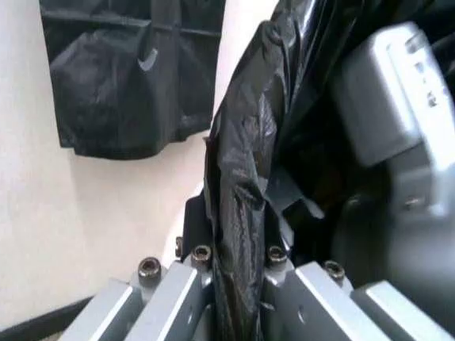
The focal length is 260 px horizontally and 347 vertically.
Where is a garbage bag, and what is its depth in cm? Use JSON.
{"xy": [132, 63], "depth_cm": 33.2}
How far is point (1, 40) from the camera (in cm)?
33.8
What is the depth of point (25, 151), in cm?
40.4
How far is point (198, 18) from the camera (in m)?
0.41
